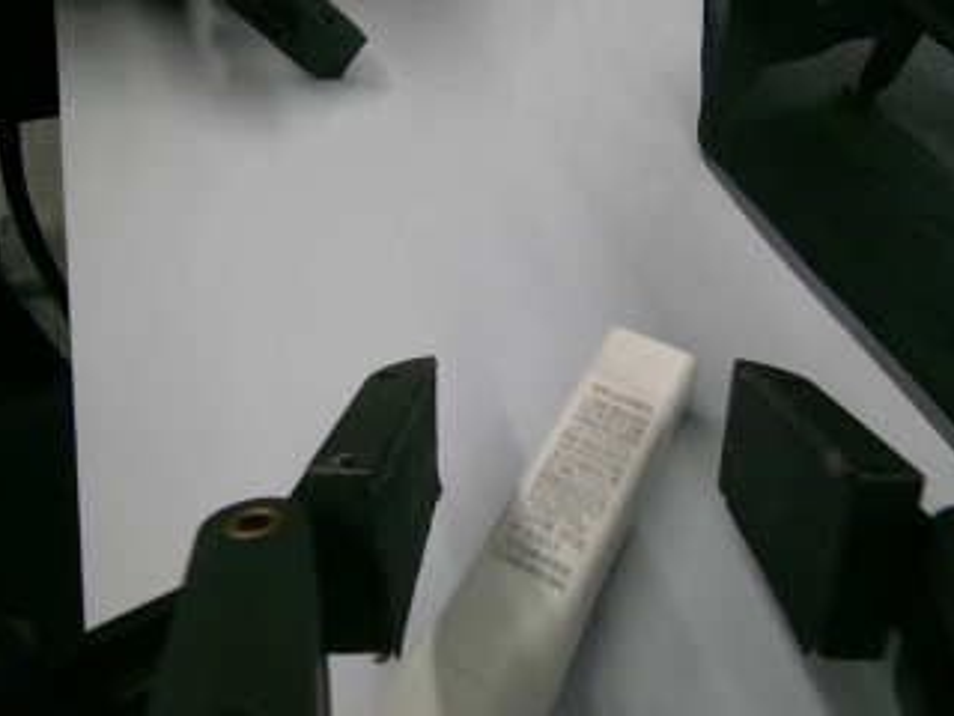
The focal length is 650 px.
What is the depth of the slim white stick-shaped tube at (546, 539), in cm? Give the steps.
Real size: about 1.9 cm
Edges: (504, 513), (603, 575)
Apparent size = sqrt((603 - 504)^2 + (575 - 513)^2) = 117 px
Depth = focal length * real size / apparent size = 650 * 1.9 / 117 = 10.6 cm
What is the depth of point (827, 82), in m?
0.182
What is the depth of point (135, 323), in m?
0.169
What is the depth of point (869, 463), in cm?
7.0
